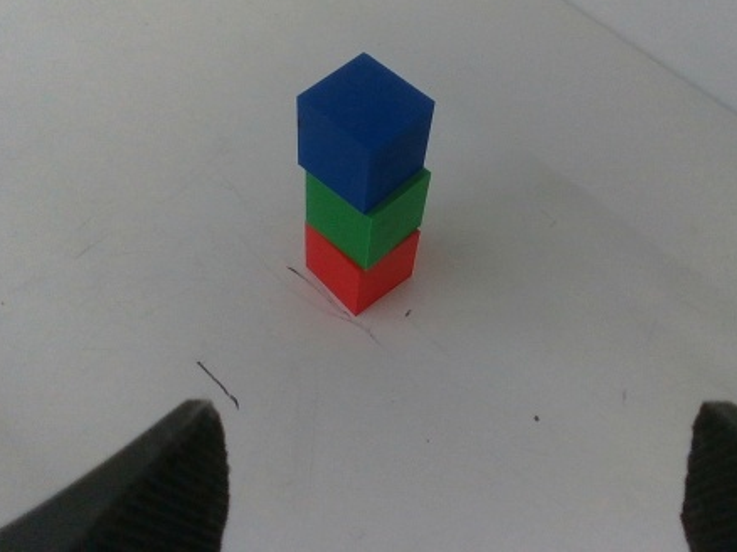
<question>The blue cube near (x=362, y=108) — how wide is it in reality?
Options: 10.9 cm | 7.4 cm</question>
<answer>7.4 cm</answer>
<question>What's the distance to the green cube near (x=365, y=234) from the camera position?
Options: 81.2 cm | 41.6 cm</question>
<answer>41.6 cm</answer>
